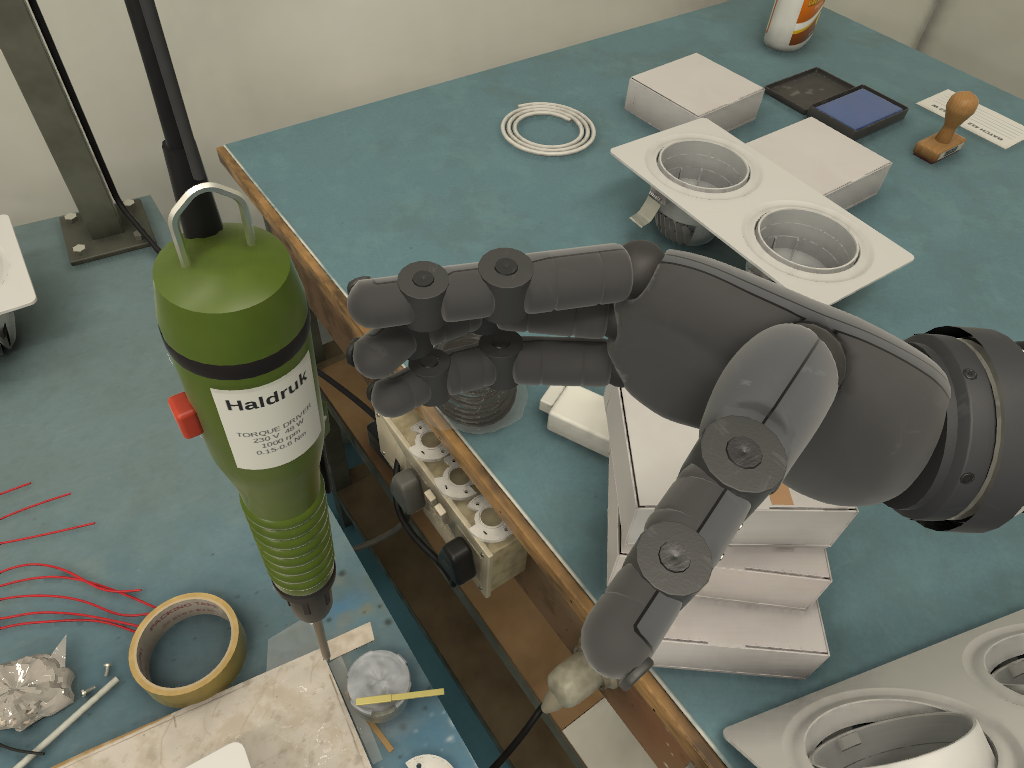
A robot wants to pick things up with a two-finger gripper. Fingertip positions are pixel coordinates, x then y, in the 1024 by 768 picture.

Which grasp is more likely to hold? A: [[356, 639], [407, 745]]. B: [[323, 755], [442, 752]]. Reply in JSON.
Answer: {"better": "A", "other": "misses"}

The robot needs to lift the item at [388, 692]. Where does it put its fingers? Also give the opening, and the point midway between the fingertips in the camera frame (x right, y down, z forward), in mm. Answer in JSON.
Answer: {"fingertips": [[383, 640], [406, 735]], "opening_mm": 61, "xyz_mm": [-75, 192, 458]}

